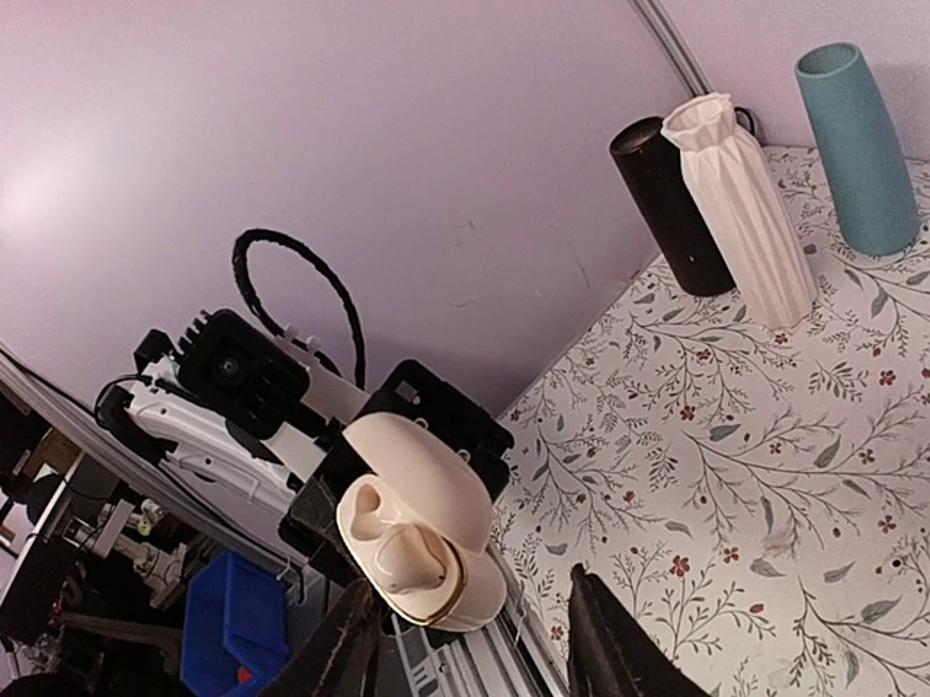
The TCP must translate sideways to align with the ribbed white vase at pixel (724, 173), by 21.2 centimeters right.
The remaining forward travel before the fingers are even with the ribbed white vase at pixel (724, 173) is 31.8 centimeters.
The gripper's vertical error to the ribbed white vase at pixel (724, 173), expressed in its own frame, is 6.5 centimeters up.
